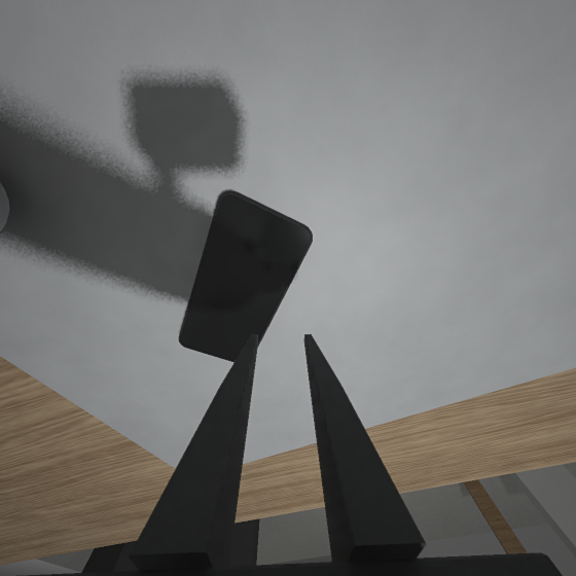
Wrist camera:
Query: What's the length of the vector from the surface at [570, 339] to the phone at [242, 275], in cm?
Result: 33.0cm
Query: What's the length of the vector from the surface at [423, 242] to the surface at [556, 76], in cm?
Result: 10.6cm
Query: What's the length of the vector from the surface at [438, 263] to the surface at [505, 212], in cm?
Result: 5.3cm
